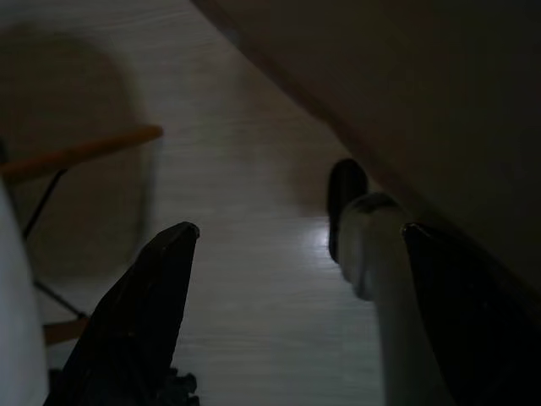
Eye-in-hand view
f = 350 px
[request] If I'm looking through this camera, how far away is the point at x=275, y=205? Tell me briefly.
[reply] Roughly 0.641 meters.
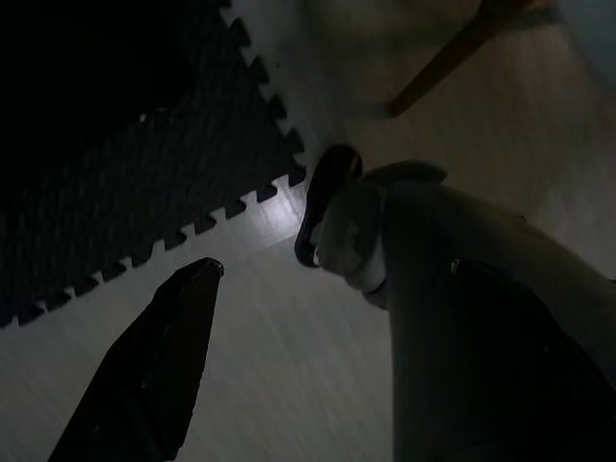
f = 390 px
[request] If I'm looking through this camera, how far away is the point at x=214, y=150? Tell me briefly.
[reply] Roughly 0.517 meters.
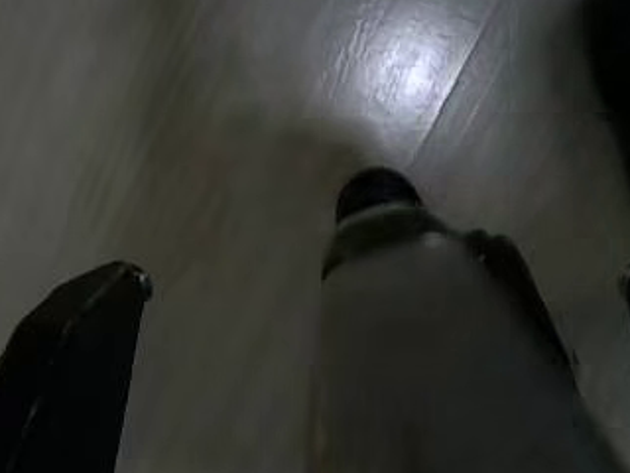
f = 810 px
[request] If I'm looking through this camera, how far away is the point at x=461, y=146? Tell me briefly.
[reply] Roughly 0.601 meters.
